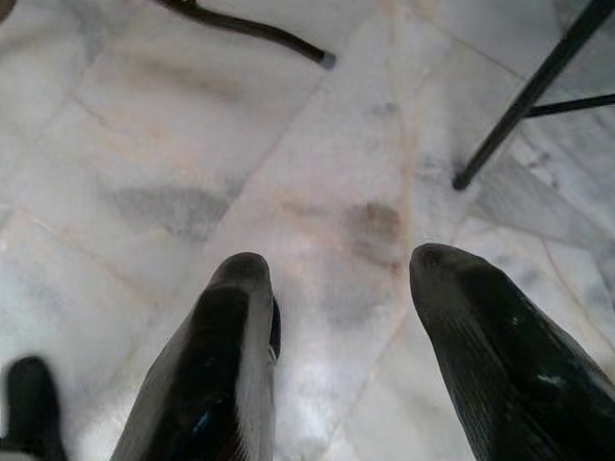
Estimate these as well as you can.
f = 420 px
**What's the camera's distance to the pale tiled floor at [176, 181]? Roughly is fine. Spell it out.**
twenty-six inches

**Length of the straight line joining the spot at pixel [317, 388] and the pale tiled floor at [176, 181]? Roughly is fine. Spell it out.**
fifteen inches

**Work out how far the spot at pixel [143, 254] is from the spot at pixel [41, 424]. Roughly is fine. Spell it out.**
ten inches

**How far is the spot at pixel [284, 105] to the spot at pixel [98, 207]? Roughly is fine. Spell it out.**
thirteen inches

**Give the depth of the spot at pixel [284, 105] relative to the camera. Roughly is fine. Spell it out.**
twenty-six inches

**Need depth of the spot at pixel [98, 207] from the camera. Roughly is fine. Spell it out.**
twenty-five inches

